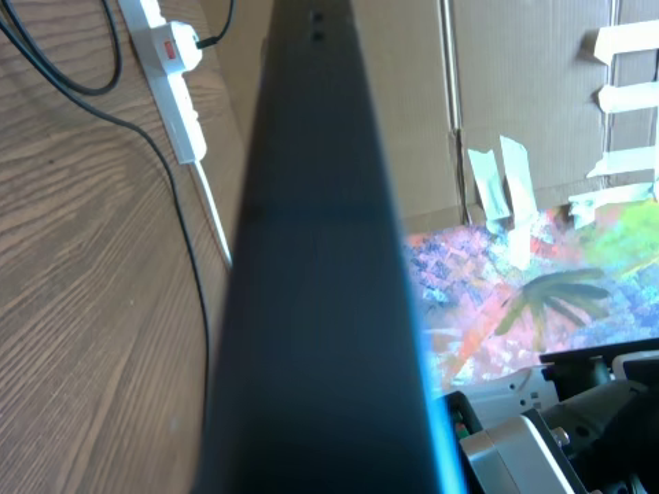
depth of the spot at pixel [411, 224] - 1029 millimetres
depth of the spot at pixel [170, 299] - 434 millimetres
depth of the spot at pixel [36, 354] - 245 millimetres
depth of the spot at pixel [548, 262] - 1104 millimetres
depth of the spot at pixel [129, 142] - 413 millimetres
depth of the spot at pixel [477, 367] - 1244 millimetres
